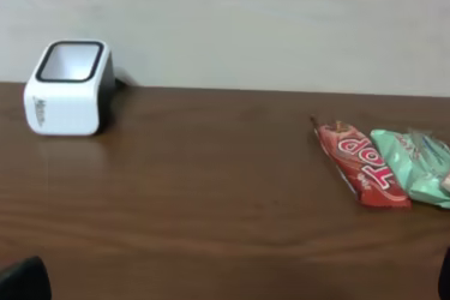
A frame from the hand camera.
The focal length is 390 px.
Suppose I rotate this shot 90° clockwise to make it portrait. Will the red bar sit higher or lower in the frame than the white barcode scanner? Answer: lower
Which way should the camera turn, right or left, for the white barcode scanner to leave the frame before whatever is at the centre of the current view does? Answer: right
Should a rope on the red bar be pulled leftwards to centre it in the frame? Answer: yes
